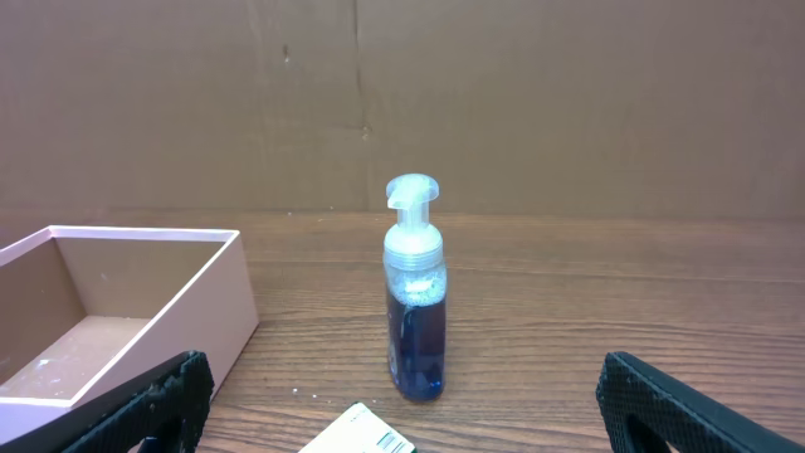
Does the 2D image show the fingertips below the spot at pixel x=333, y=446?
no
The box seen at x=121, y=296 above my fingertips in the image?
yes
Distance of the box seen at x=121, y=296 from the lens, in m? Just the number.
0.406
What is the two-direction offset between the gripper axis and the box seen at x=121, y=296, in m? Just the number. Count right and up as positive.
(-0.280, -0.163)
